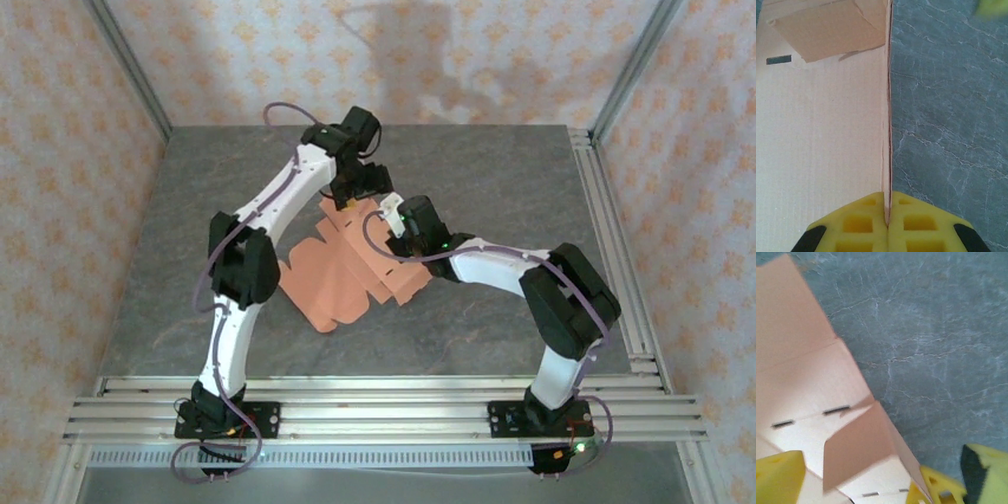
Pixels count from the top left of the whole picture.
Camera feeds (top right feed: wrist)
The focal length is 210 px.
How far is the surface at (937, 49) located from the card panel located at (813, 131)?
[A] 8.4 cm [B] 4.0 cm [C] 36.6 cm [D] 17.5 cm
[D]
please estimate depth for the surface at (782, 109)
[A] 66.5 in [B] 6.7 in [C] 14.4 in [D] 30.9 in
[B]
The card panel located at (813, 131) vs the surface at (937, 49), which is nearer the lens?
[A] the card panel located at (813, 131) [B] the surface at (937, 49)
[A]
